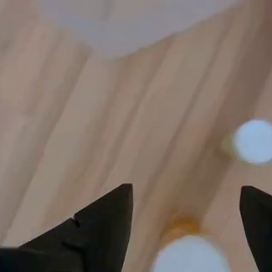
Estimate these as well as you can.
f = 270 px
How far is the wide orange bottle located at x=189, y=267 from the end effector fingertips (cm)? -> 6.2 cm
